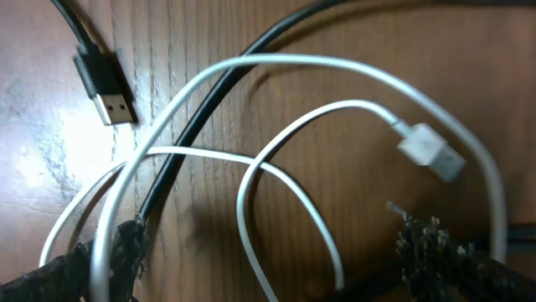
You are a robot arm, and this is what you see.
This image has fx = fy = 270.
Operator: How much should the hand move in the plane normal to the approach direction to point right at the white plug at column 425, row 147 (centimeters)?
Robot: right: 6.9 cm / up: 2.3 cm
Operator: How much approach distance remains between the fingertips and the white plug at column 425, row 147 (centimeters)?
Robot: 3.6 cm
